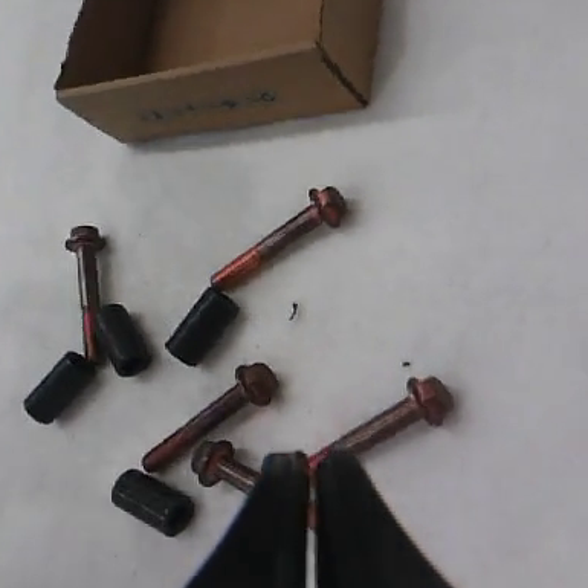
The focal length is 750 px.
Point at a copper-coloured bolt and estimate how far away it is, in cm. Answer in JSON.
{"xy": [86, 242], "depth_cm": 38.6}
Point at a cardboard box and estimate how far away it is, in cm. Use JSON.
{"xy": [200, 35], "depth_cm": 40.4}
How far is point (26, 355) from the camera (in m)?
0.40
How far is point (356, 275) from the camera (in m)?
0.32
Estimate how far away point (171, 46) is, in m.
0.41
